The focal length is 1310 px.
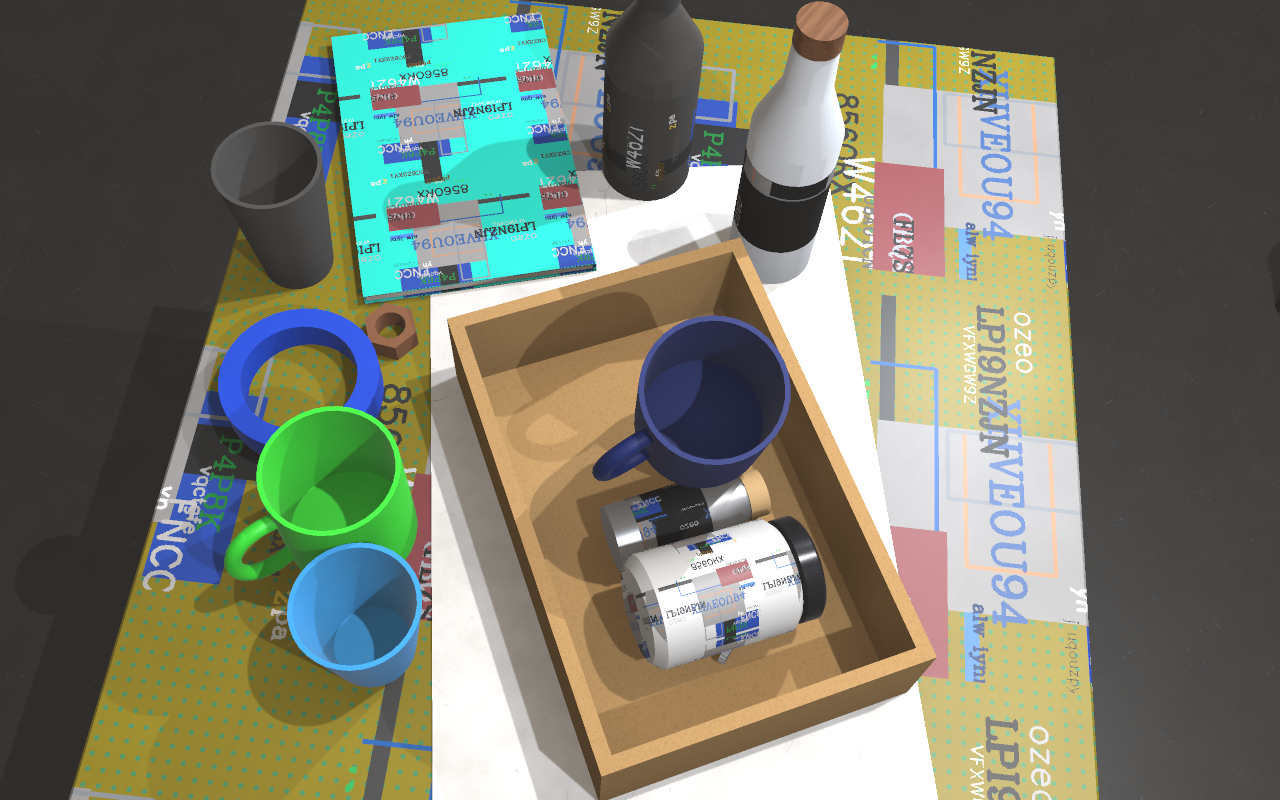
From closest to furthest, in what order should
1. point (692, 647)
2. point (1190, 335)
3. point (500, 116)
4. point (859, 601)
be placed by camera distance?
point (692, 647), point (859, 601), point (500, 116), point (1190, 335)

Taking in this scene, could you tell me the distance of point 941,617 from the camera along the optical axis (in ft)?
2.717

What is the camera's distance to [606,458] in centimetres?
72.7

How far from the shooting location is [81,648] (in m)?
1.437

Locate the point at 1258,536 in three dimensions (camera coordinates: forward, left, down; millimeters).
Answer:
(1561, -739, 163)

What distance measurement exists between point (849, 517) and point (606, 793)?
21.5cm

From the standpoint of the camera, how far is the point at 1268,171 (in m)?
1.818

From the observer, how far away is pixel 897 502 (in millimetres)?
864

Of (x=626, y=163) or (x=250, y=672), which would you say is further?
(x=626, y=163)

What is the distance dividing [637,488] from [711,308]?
0.478 ft

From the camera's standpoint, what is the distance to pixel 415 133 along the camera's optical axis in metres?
0.973

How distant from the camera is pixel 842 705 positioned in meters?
0.765

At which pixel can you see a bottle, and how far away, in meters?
(793, 150), 0.808 meters

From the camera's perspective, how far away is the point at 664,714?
31.01 inches

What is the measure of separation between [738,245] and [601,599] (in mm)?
247

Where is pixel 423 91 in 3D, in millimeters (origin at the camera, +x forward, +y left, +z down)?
(992, 164, -234)

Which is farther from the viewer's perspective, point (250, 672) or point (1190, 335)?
point (1190, 335)

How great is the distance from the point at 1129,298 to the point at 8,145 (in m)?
1.498
